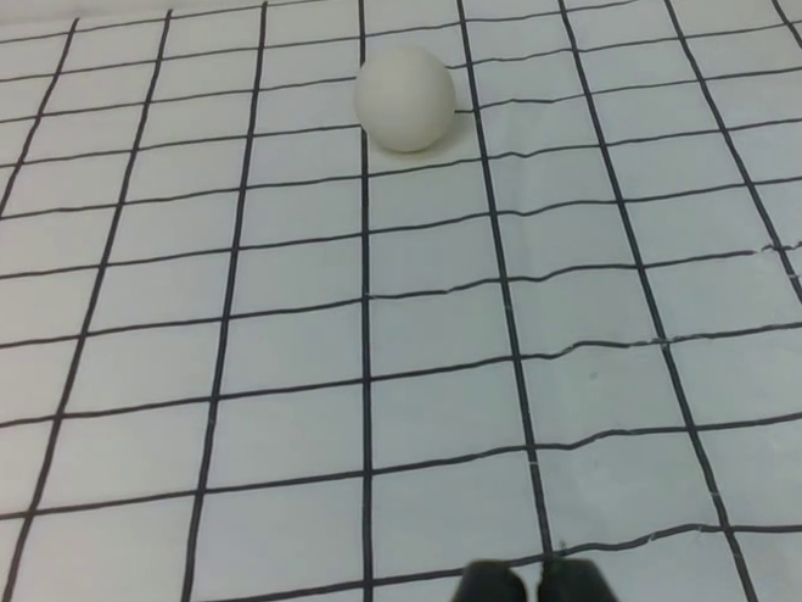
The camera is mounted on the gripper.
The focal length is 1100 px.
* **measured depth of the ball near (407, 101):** 42.2 centimeters
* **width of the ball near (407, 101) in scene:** 3.9 centimeters
